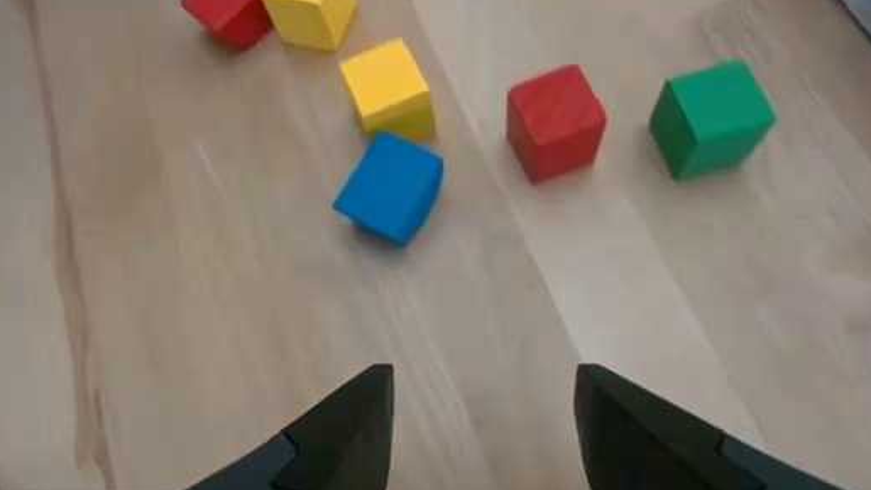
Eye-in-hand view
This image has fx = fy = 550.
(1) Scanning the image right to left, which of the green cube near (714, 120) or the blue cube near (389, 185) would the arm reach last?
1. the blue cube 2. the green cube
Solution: 1.
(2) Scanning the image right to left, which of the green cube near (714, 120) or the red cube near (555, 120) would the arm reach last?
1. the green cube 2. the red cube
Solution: 2.
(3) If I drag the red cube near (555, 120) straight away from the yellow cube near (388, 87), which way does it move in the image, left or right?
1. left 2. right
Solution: 2.
